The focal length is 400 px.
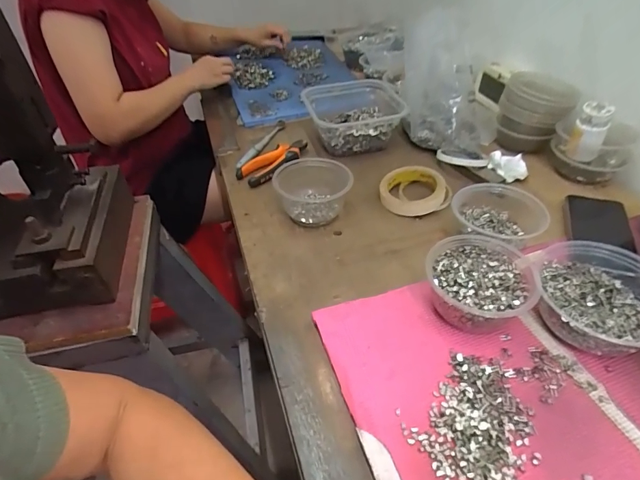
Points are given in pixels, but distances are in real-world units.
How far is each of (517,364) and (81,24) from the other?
846mm

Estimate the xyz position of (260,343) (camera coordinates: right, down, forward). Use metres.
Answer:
(-0.167, 0.289, 1.115)

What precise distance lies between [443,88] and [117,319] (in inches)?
25.65

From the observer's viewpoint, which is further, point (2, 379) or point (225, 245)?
point (225, 245)

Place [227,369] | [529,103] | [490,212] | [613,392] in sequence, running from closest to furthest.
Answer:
[613,392]
[490,212]
[529,103]
[227,369]

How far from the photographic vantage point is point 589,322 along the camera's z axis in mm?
392

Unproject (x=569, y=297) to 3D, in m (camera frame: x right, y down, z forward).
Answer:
(0.264, 0.060, 0.423)

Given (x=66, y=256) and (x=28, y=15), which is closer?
(x=66, y=256)

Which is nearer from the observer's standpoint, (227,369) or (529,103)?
(529,103)

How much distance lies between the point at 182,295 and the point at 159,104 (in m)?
0.41

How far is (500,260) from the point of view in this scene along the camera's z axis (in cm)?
45.4

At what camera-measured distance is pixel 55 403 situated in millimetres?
275

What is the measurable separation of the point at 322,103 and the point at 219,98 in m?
0.25

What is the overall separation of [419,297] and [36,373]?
37.8cm

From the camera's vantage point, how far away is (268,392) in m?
1.19

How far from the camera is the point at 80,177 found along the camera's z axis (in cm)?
54.4

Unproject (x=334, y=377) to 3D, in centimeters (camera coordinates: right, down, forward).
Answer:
(1.6, 14.5, 42.3)

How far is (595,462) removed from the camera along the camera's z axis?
0.34 meters

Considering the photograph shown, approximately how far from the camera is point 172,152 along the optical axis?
1.07 meters

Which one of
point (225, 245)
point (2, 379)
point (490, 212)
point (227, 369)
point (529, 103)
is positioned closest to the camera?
point (2, 379)

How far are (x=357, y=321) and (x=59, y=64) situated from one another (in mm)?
709

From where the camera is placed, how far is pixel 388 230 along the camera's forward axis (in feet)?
1.93

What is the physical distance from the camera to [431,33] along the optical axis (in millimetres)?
685
